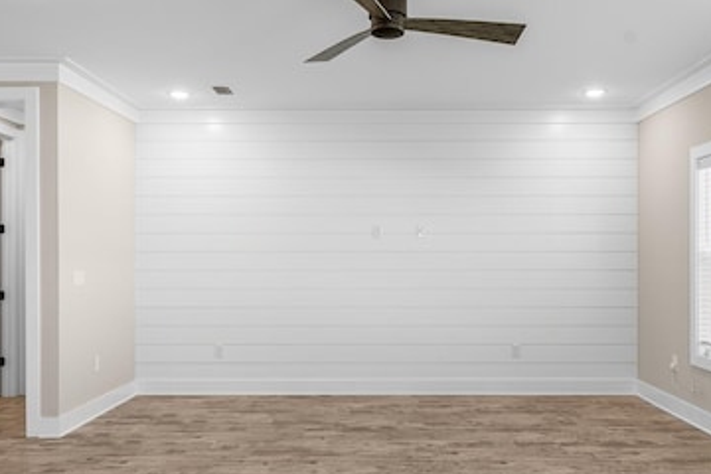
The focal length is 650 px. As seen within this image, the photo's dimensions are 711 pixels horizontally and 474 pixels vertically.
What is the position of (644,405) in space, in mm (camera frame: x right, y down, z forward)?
(2612, 1523, 5640)

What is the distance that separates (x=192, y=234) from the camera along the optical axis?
21.1 ft

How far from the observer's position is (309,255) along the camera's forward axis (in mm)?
6384

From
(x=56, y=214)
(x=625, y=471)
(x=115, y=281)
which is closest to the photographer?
(x=625, y=471)

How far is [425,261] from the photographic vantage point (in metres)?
6.32

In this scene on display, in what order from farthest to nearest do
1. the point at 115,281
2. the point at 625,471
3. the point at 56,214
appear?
the point at 115,281 > the point at 56,214 > the point at 625,471

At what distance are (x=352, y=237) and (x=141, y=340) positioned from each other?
7.57 ft

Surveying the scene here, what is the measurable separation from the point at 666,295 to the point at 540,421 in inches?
64.1

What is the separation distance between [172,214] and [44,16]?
2635mm

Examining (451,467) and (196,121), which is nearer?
(451,467)

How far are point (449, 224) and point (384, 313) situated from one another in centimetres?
108

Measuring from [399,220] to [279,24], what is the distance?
8.83ft

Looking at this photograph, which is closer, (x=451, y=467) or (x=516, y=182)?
(x=451, y=467)

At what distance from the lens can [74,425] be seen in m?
5.11

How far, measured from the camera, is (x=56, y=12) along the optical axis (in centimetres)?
399

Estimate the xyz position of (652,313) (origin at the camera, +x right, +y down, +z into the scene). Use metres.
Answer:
(2.75, 0.70, 5.81)

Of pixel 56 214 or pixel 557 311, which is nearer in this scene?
pixel 56 214

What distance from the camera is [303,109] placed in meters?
6.40

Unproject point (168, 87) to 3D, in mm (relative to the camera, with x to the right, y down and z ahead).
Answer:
(-1592, -1275, 5697)

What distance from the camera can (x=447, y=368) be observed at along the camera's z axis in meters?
6.25

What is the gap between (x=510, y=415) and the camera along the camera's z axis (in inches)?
211

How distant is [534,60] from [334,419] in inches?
127

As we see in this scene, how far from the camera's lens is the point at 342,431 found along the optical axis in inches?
194
